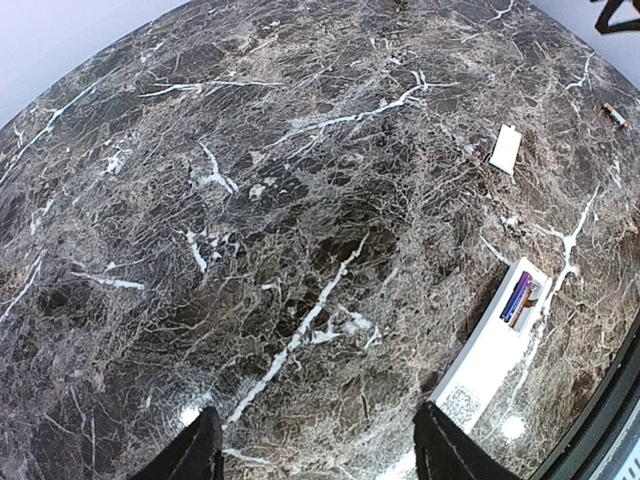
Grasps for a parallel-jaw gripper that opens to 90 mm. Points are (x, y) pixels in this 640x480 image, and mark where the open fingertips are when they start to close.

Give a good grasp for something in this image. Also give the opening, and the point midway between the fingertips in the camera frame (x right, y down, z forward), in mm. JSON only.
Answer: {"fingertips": [[464, 316], [518, 359]], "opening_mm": 59, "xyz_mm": [136, 73, 227]}

